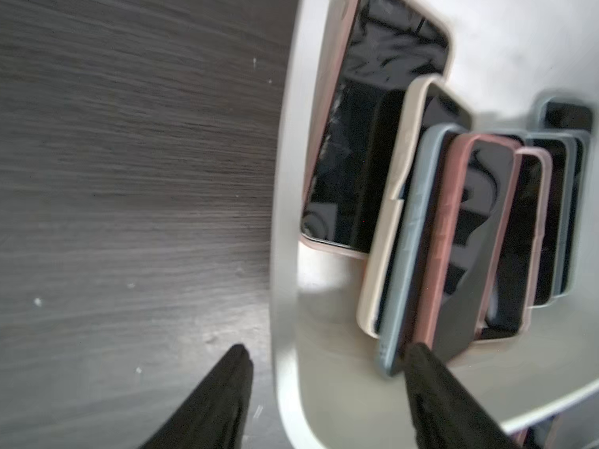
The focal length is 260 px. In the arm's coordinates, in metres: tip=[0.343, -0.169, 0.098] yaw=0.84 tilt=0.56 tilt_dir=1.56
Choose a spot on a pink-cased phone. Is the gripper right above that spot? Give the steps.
Pink-cased phone: at (470, 305)
Where the gripper would land: (268, 281)
Gap right in the picture ≈ 0.128 m
Gap up in the picture ≈ -0.020 m
Picture right, in the arm's axes = (cos(yaw), sin(yaw)) = (cos(0.84), sin(0.84)) = (0.667, 0.745)
Picture up, in the arm's axes = (-sin(yaw), cos(yaw)) = (-0.745, 0.667)
Move = gap right * picture right + gap up * picture up = 0.128 * (0.667, 0.745) + (-0.020) * (-0.745, 0.667) = (0.100, 0.082) m
Goal = tip + move = (0.343, -0.169) + (0.100, 0.082) = (0.443, -0.087) m
Length of the move = sqrt(0.100^2 + 0.082^2) = 0.129 m
Lined up (within 0.02 m)? 0.129 >= 0.02, so no
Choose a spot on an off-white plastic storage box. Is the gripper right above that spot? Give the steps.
Off-white plastic storage box: at (586, 38)
Where the gripper would land: (268, 281)
Gap right in the picture ≈ 0.259 m
Gap up in the picture ≈ 0.168 m
Picture right, in the arm's axes = (cos(yaw), sin(yaw)) = (cos(0.84), sin(0.84)) = (0.667, 0.745)
Picture up, in the arm's axes = (-sin(yaw), cos(yaw)) = (-0.745, 0.667)
Move = gap right * picture right + gap up * picture up = 0.259 * (0.667, 0.745) + 0.168 * (-0.745, 0.667) = (0.048, 0.305) m
Goal = tip + move = (0.343, -0.169) + (0.048, 0.305) = (0.391, 0.136) m
Length of the move = sqrt(0.048^2 + 0.305^2) = 0.309 m
Lined up (within 0.02 m)? 0.309 >= 0.02, so no
